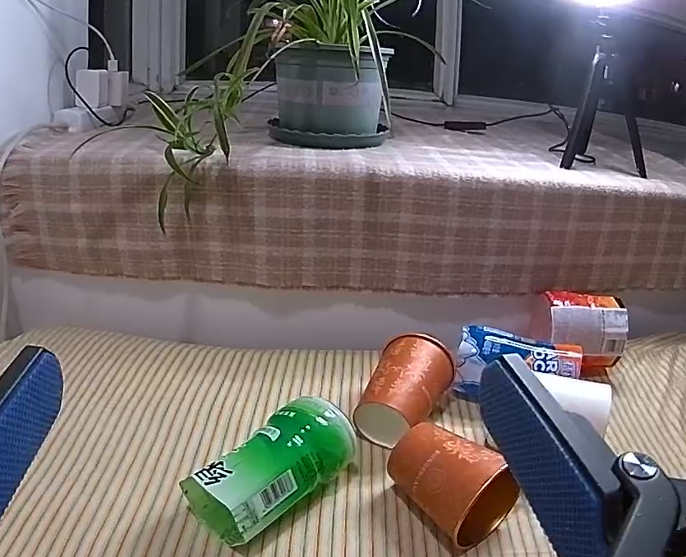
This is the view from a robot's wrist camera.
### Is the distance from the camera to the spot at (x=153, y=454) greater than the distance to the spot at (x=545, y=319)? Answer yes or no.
no

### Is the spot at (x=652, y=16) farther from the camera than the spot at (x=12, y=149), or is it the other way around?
the spot at (x=652, y=16)

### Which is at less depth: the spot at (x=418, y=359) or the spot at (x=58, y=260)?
the spot at (x=418, y=359)

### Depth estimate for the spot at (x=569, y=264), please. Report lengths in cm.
53.9 cm

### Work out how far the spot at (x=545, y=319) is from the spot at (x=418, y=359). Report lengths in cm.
17.1 cm

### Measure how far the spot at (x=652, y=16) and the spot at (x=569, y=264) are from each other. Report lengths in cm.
114.0 cm

